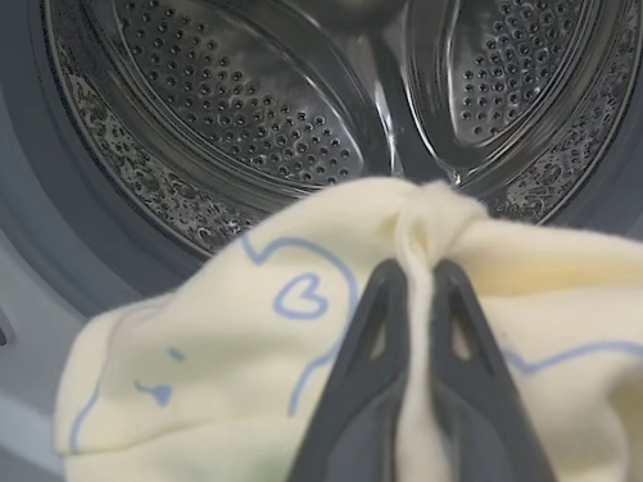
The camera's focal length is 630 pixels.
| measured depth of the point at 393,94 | 21 inches |
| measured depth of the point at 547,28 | 20 inches |
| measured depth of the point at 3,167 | 9 inches |
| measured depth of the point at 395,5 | 19 inches |
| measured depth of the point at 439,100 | 21 inches |
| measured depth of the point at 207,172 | 22 inches |
